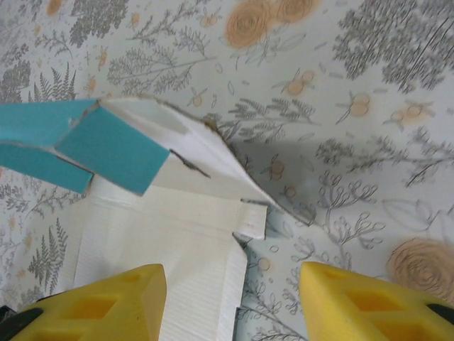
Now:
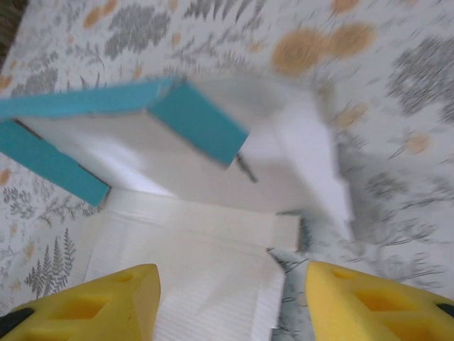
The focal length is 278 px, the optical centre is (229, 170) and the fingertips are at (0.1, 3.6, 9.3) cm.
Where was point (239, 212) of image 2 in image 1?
[206, 196]
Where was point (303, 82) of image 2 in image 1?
[255, 51]
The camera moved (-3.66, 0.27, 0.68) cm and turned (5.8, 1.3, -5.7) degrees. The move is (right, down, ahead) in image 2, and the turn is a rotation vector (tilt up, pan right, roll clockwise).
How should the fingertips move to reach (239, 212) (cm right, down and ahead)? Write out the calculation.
In image 1: (206, 196)
Lens distortion: small
Corrected for the turn = (206, 196) rotated by (-5.8, -1.3, 5.7) degrees = (195, 222)
Shift in x = 195 − 239 = -44 px
Pixels from centre = 195 − 229 = -34 px
Depth = (focal length × move right − pixels from centre × move ahead) / shift = (278 × (-3.66) − (-34) × 0.68) / (-44) = (-1017.48 − (-23.12)) / (-44) = -994.36 / (-44) = 22.6 cm
Right of the camera = (x − centre x) × depth / focal length = (239 − 229) × 22.6 / 278 = 0.8 cm
Down from the camera = (y − centre y) × depth / focal length = (212 − 170) × 22.6 / 278 = 3.4 cm
Offset = (right, down, depth) − fingertips = (0.8, 3.4, 22.6) − (0.1, 3.6, 9.3) = (0.7, -0.2, 13.3) cm
Between the fingers? no
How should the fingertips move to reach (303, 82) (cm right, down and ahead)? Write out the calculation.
In image 1: (255, 51)
Lens distortion: small
Corrected for the turn = (255, 51) rotated by (-5.8, -1.3, 5.7) degrees = (258, 86)
Shift in x = 258 − 303 = -45 px
Pixels from centre = 258 − 229 = 29 px
Depth = (focal length × move right − pixels from centre × move ahead) / shift = (278 × (-3.66) − 29 × 0.68) / (-45) = (-1017.48 − 19.72) / (-45) = -1037.2 / (-45) = 23.0 cm
Right of the camera = (x − centre x) × depth / focal length = (303 − 229) × 23.0 / 278 = 6.1 cm
Down from the camera = (y − centre y) × depth / focal length = (82 − 170) × 23.0 / 278 = -7.3 cm
Offset = (right, down, depth) − fingertips = (6.1, -7.3, 23.0) − (0.1, 3.6, 9.3) = (6.0, -10.9, 13.7) cm
Between the fingers? no
